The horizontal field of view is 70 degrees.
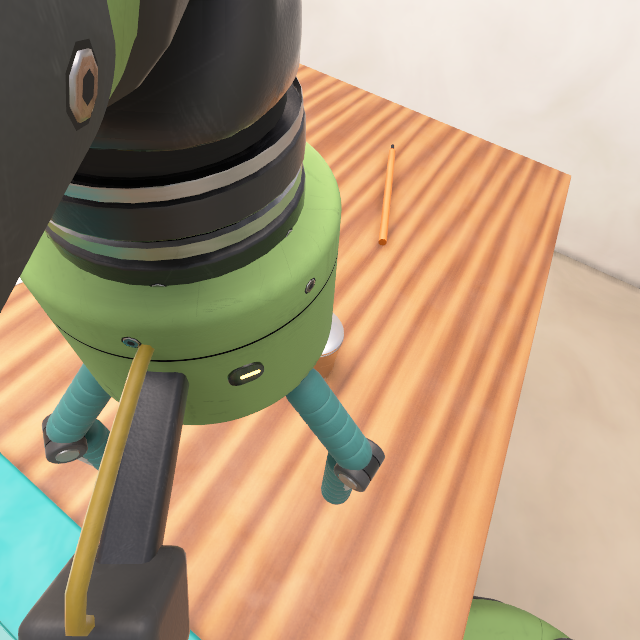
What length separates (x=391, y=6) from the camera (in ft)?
5.711

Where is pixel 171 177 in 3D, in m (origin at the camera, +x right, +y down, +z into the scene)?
(-0.028, -0.027, 0.086)

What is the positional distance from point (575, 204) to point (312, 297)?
2.128 m

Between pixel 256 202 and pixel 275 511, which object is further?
pixel 275 511

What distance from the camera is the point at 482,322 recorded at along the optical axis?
1.955 feet

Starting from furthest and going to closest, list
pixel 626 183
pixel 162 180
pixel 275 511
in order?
pixel 626 183 → pixel 275 511 → pixel 162 180

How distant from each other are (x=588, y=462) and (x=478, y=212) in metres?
1.035

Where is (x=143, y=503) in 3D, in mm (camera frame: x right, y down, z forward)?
(-37, 39, 96)

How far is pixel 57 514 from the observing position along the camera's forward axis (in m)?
0.361

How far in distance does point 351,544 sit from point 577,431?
1.332 meters

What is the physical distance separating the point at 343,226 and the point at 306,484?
1.264 ft

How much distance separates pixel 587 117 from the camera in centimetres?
168.3

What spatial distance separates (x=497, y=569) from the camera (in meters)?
1.140

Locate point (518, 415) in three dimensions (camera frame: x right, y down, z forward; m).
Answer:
(0.630, 0.303, 1.451)

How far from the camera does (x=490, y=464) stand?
467mm

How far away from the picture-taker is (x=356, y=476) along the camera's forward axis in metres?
0.163

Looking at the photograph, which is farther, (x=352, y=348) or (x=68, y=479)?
(x=352, y=348)

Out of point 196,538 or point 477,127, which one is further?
point 477,127

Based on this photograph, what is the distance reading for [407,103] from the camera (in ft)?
6.376

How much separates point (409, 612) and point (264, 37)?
16.44 inches

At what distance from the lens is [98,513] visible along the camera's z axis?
0.258 feet

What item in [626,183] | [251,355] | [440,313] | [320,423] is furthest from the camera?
[626,183]

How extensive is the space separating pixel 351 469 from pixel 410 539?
11.36 inches
